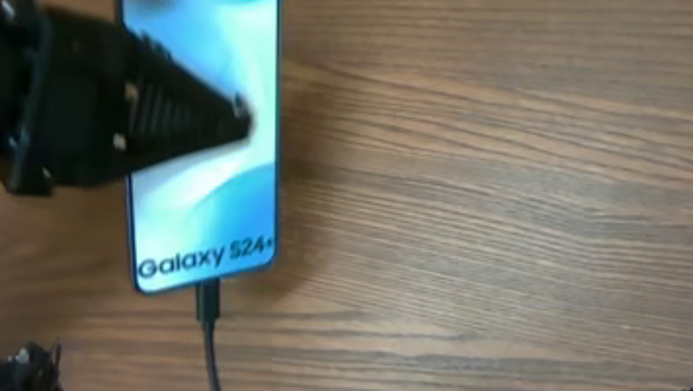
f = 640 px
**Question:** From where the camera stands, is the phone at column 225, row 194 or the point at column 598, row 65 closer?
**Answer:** the phone at column 225, row 194

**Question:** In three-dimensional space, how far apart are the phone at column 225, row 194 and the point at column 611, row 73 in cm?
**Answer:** ~26.3 cm

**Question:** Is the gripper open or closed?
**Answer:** It looks open, with one dark finger at the left and what may be the tip of another at the bottom-left corner.

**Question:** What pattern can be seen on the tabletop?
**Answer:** It has a brown wood grain with streaks running mostly from side to side.

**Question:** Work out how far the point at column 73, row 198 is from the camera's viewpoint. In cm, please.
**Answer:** ~47.2 cm

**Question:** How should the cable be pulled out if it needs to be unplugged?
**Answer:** Grip the plug, pull straight out

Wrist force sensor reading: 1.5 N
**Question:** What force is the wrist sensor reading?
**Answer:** The wrist force sensor reads 1.5 N.

